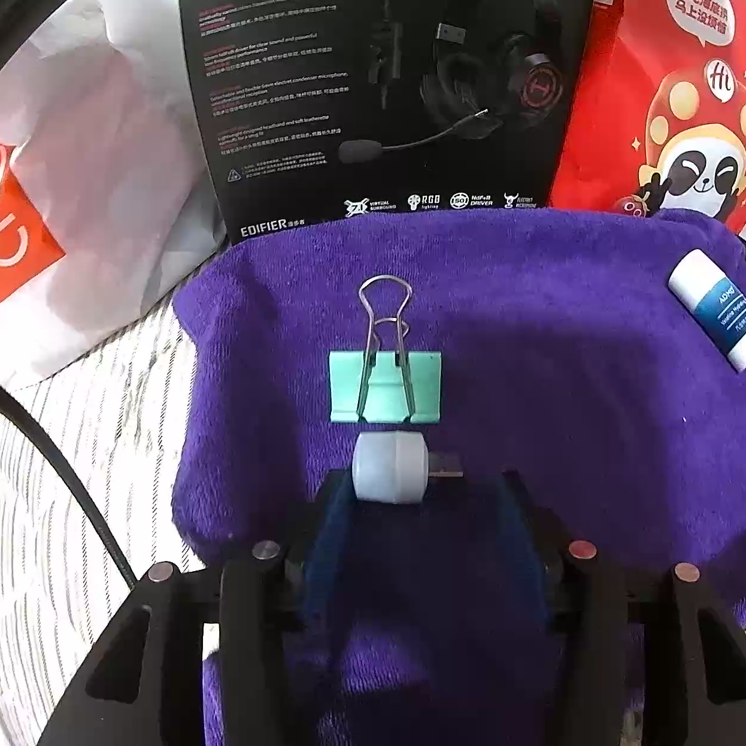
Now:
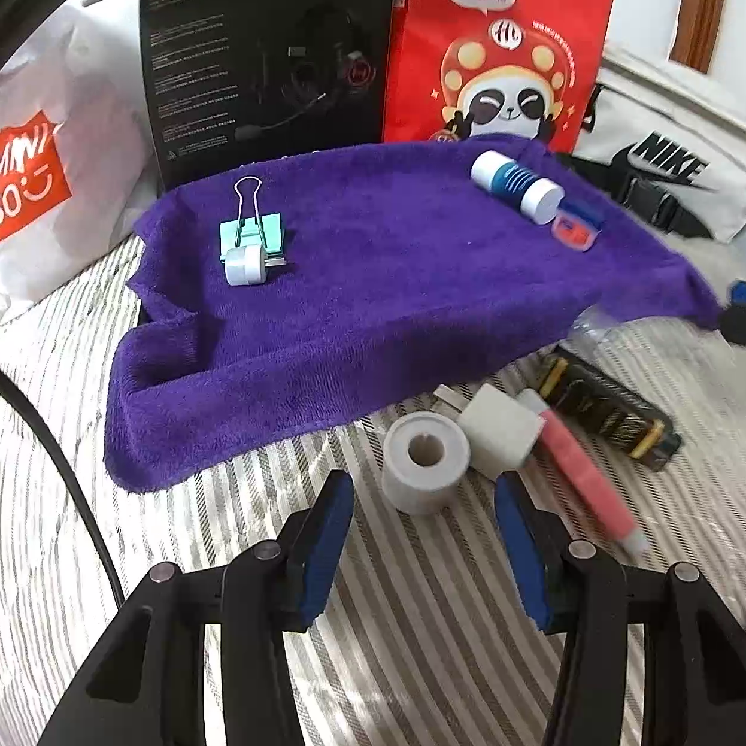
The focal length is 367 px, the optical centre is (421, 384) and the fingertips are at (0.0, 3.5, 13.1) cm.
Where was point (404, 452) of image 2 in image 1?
out of view
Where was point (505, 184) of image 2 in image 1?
[719, 314]
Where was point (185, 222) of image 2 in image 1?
[260, 319]
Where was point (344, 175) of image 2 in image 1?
[519, 256]
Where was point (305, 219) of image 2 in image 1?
[462, 333]
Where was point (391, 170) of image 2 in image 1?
[579, 255]
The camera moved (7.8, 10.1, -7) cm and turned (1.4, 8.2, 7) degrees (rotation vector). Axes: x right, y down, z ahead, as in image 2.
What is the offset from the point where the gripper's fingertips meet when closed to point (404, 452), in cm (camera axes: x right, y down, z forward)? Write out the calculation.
In image 1: out of view, so can't triangulate
Estimated depth ≈ 12.1 cm
Right of the camera = (x - centre x) * depth / focal length = (404 - 421) * 12.1 / 367 = -0.6 cm
Down from the camera = (y - centre y) * depth / focal length = (452 - 384) * 12.1 / 367 = 2.2 cm
From the fingertips = (right, down, depth) - fingertips = (-0.6, 2.2, 12.1) - (0.0, 3.5, 13.1) = (-0.6, -1.3, -1.0) cm
Would closing now pinch that exact spot? maybe
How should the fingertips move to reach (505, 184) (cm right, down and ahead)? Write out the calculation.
In image 1: (719, 314)
Lens distortion: too large to triangulate
Estimated depth ≈ 25.3 cm
Right of the camera ≈ 6.6 cm
Down from the camera ≈ -15.8 cm
From the fingertips = (right, down, depth) - fingertips = (6.6, -15.8, 25.3) - (0.0, 3.5, 13.1) = (6.6, -19.3, 12.2) cm
Would closing now pinch that exact spot? no
